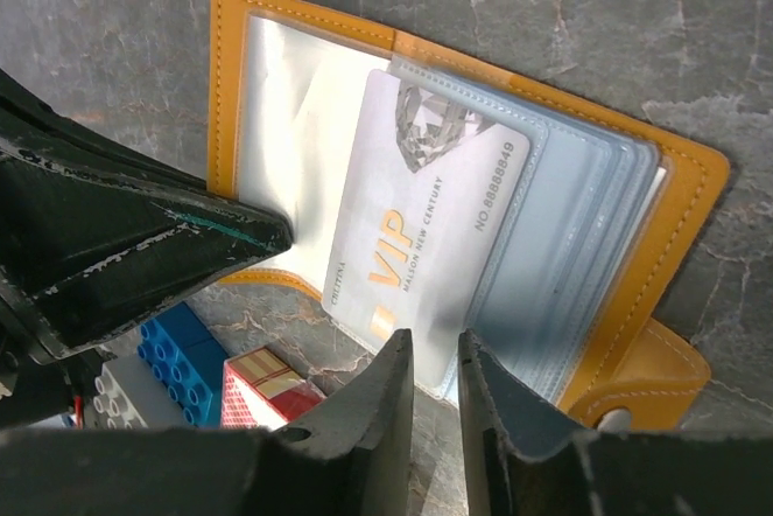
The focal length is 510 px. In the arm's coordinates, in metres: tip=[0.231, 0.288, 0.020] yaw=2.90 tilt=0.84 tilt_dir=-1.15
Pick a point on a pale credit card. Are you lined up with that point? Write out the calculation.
Pale credit card: pixel (435, 166)
Spot straight below the gripper: (449, 331)
Error right in the picture ≈ -0.004 m
Error up in the picture ≈ 0.049 m
Picture right, in the arm's axes = (cos(yaw), sin(yaw)) = (cos(2.90), sin(2.90)) = (-0.971, 0.239)
Picture up, in the arm's axes = (-sin(yaw), cos(yaw)) = (-0.239, -0.971)
Move = error right × picture right + error up × picture up = -0.004 × (-0.971, 0.239) + 0.049 × (-0.239, -0.971) = (-0.008, -0.049) m
Goal = tip + move = (0.231, 0.288) + (-0.008, -0.049) = (0.223, 0.239) m
Length of the move = √((-0.008)² + (-0.049)²) = 0.050 m
Lined up (within 0.02 m)? 0.050 ≥ 0.02, so no
